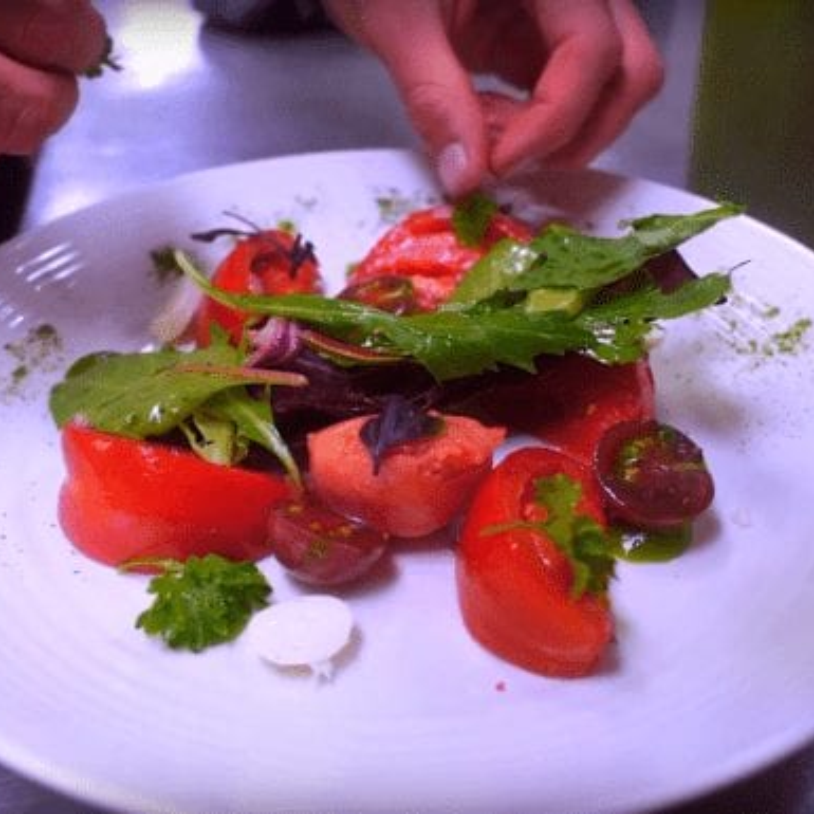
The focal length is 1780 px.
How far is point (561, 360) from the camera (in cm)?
44.6
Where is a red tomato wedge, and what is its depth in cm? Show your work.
Location: (159, 500)
Edges: (64, 485), (267, 519)
Size in the image = √((267 − 64)² + (519 − 485)²) = 206 px
Real size ≈ 4.7 cm
Distance from the camera = focal length × real size ÷ size in the image = 1780 × 4.7 ÷ 206 = 40.6 cm
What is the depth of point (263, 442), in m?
0.424
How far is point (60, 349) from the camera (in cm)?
47.1
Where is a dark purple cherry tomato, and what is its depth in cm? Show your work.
Location: (652, 474)
Edges: (601, 440), (705, 510)
Size in the image = √((705 − 601)² + (510 − 440)²) = 125 px
Real size ≈ 2.8 cm
Distance from the camera = focal length × real size ÷ size in the image = 1780 × 2.8 ÷ 125 = 39.9 cm
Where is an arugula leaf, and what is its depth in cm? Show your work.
Location: (481, 326)
Edges: (206, 292), (713, 301)
Size in the image = √((713 − 206)² + (301 − 292)²) = 507 px
Real size ≈ 12.3 cm
Distance from the camera = focal length × real size ÷ size in the image = 1780 × 12.3 ÷ 507 = 43.2 cm
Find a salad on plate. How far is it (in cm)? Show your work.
Location: (398, 423)
Edges: (68, 461), (652, 392)
Size in the image = √((652 − 68)² + (461 − 392)²) = 588 px
Real size ≈ 14.0 cm
Distance from the camera = focal length × real size ÷ size in the image = 1780 × 14.0 ÷ 588 = 42.4 cm
